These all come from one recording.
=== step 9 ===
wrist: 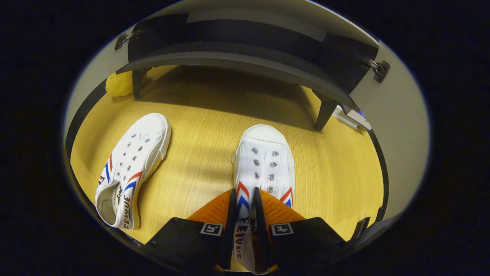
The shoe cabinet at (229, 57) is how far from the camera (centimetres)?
12.4 cm.

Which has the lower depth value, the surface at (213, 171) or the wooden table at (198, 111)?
The surface at (213, 171).

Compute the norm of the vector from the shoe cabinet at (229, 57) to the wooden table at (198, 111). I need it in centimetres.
11.9 cm.

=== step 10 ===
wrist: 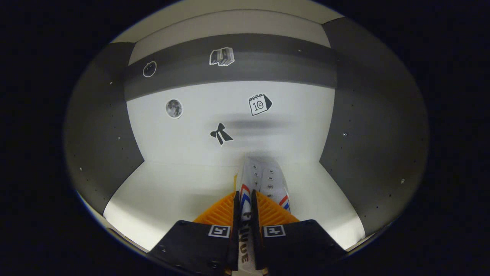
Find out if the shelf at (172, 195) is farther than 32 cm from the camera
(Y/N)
N.

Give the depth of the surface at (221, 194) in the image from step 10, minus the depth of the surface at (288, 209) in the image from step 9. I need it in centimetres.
10.0 cm.

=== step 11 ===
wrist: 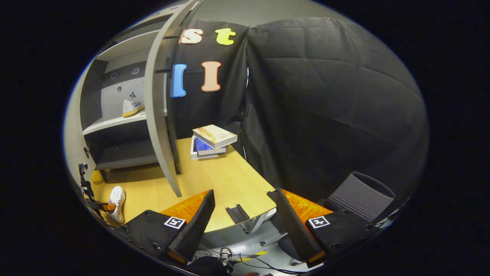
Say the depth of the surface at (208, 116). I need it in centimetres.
94.7 cm.

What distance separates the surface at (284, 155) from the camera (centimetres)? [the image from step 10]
25.6 cm.

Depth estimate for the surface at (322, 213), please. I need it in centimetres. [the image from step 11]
7.3 cm.

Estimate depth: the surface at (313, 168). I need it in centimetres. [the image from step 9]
18.8 cm.

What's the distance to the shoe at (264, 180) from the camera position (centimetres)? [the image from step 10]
17.9 cm.

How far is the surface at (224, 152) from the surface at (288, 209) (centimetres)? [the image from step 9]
11.9 cm.

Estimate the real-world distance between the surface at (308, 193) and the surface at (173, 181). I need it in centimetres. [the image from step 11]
82.8 cm.

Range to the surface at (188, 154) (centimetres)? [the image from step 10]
25.3 cm.

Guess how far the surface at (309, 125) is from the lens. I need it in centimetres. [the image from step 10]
22.5 cm.

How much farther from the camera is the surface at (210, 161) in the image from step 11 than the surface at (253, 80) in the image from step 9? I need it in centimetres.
33.1 cm.

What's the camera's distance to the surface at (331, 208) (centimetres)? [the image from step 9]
14.7 cm.

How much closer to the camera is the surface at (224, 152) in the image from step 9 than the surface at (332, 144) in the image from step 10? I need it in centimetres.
4.4 cm.

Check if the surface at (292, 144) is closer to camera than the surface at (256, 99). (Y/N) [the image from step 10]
N.

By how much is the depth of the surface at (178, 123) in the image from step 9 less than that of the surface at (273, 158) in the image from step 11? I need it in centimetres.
73.5 cm.

